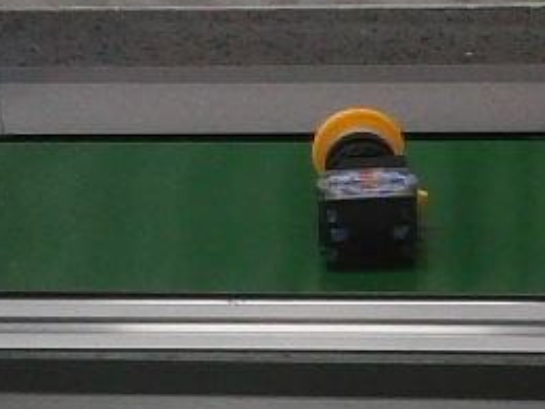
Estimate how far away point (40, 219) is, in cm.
41.9
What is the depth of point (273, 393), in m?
0.422
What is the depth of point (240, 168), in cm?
46.5
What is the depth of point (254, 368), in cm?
44.1
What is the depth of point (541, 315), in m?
0.361
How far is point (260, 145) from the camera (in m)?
0.483
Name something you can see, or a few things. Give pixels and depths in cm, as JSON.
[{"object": "green conveyor belt", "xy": [66, 219], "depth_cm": 41.9}, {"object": "aluminium conveyor front rail", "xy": [66, 328], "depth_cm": 36.9}]
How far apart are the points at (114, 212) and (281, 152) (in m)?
0.091
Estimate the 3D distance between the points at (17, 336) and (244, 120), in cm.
34.7
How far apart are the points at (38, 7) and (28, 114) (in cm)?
8.0
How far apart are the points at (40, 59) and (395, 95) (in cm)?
23.4
